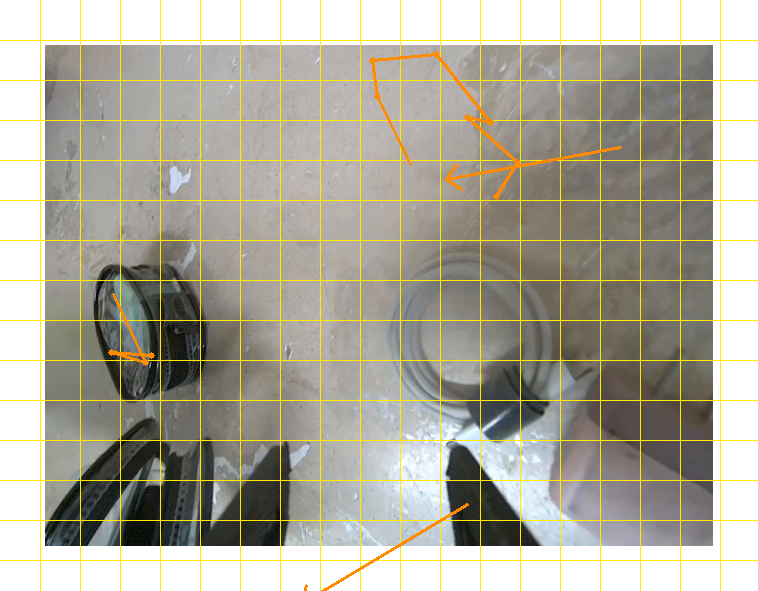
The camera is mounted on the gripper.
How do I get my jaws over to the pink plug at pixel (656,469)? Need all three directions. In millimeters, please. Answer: right: 86 millimeters / down: 5 millimeters / forward: 3 millimeters
